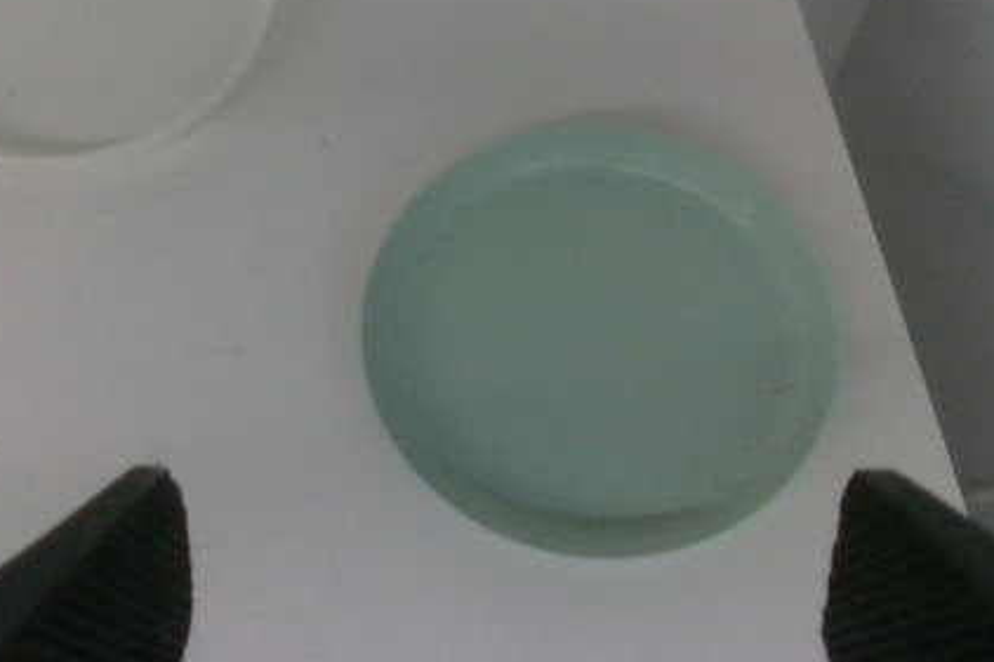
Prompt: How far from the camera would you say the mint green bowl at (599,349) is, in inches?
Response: 16.7 in.

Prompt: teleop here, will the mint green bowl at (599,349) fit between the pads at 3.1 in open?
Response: No.

